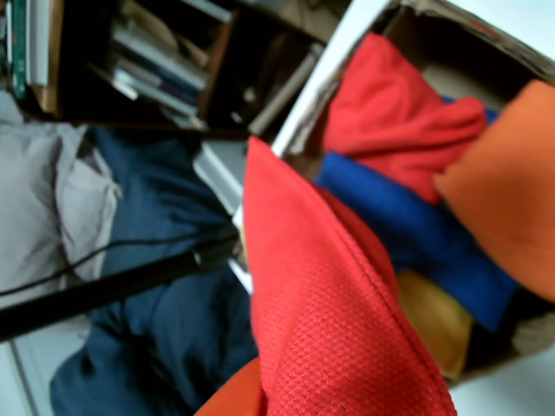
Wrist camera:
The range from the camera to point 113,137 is 707 millimetres.
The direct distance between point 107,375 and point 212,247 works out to 388 millimetres.
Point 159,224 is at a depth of 597 millimetres.
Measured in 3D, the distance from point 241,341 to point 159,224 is 278 millimetres.
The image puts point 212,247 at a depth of 316 millimetres.
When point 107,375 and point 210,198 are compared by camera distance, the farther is point 210,198.
